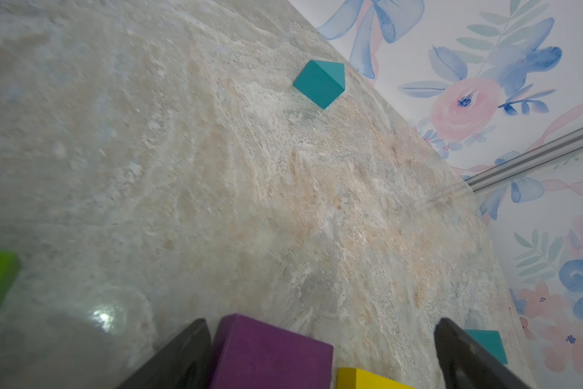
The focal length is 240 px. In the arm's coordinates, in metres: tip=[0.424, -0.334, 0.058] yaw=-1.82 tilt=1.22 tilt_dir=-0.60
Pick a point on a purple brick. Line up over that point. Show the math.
Purple brick: at (273, 364)
Spot straight below the gripper: (283, 334)
Gap right in the image ≈ -0.003 m
Gap up in the image ≈ -0.012 m
Image right, in the arm's axes = (cos(yaw), sin(yaw)) = (cos(-1.82), sin(-1.82)) = (-0.247, -0.969)
Image up, in the arm's axes = (-sin(yaw), cos(yaw)) = (0.969, -0.247)
Move = gap right × image right + gap up × image up = -0.003 × (-0.247, -0.969) + (-0.012) × (0.969, -0.247) = (-0.011, 0.006) m
New position = tip + move = (0.424, -0.334) + (-0.011, 0.006) = (0.413, -0.328) m
Length of the move = √((-0.011)² + 0.006²) = 0.013 m
Lined up before the move (within 0.02 m)? 0.013 < 0.02, so yes
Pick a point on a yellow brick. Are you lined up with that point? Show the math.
Yellow brick: at (360, 385)
Spot straight below the gripper: (283, 334)
Gap right in the image ≈ 0.053 m
Gap up in the image ≈ -0.021 m
Image right, in the arm's axes = (cos(yaw), sin(yaw)) = (cos(-1.82), sin(-1.82)) = (-0.247, -0.969)
Image up, in the arm's axes = (-sin(yaw), cos(yaw)) = (0.969, -0.247)
Move = gap right × image right + gap up × image up = 0.053 × (-0.247, -0.969) + (-0.021) × (0.969, -0.247) = (-0.033, -0.046) m
New position = tip + move = (0.424, -0.334) + (-0.033, -0.046) = (0.391, -0.380) m
Length of the move = √((-0.033)² + (-0.046)²) = 0.057 m
Lined up (within 0.02 m)? 0.057 ≥ 0.02, so no
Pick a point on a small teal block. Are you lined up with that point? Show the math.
Small teal block: at (320, 80)
Spot straight below the gripper: (283, 334)
Gap right in the image ≈ 0.008 m
Gap up in the image ≈ 0.189 m
Image right, in the arm's axes = (cos(yaw), sin(yaw)) = (cos(-1.82), sin(-1.82)) = (-0.247, -0.969)
Image up, in the arm's axes = (-sin(yaw), cos(yaw)) = (0.969, -0.247)
Move = gap right × image right + gap up × image up = 0.008 × (-0.247, -0.969) + 0.189 × (0.969, -0.247) = (0.181, -0.054) m
New position = tip + move = (0.424, -0.334) + (0.181, -0.054) = (0.605, -0.388) m
Length of the move = √(0.181² + (-0.054)²) = 0.189 m
Lined up (within 0.02 m)? 0.189 ≥ 0.02, so no
